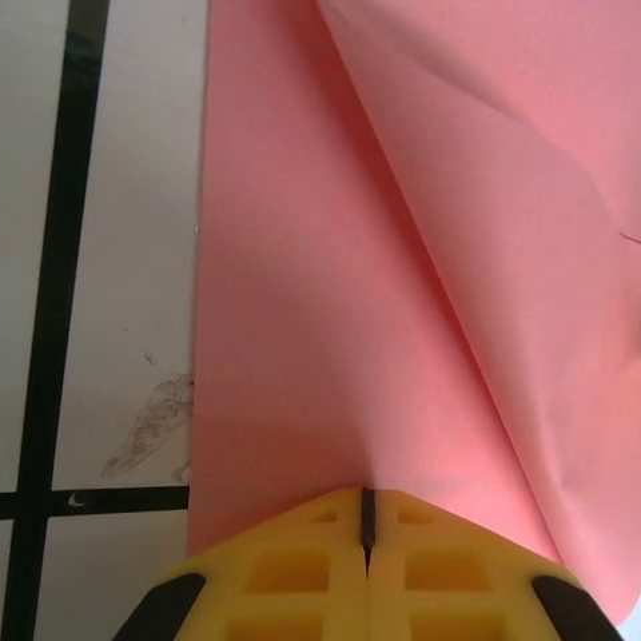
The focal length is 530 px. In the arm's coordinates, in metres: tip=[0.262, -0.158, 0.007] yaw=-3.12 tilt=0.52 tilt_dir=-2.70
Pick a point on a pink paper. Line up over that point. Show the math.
Pink paper: at (445, 179)
Where the gripper would land: (366, 513)
Error right in the picture ≈ 0.013 m
Error up in the picture ≈ 0.058 m
Picture right, in the arm's axes = (cos(yaw), sin(yaw)) = (cos(-3.12), sin(-3.12)) = (-1.000, -0.022)
Picture up, in the arm's axes = (-sin(yaw), cos(yaw)) = (0.022, -1.000)
Move = error right × picture right + error up × picture up = 0.013 × (-1.000, -0.022) + 0.058 × (0.022, -1.000) = (-0.012, -0.058) m
Target = tip + move = (0.262, -0.158) + (-0.012, -0.058) = (0.250, -0.216) m
Distance to move = √((-0.012)² + (-0.058)²) = 0.059 m
Lined up to begin with (within 0.02 m)? 0.059 ≥ 0.02, so no
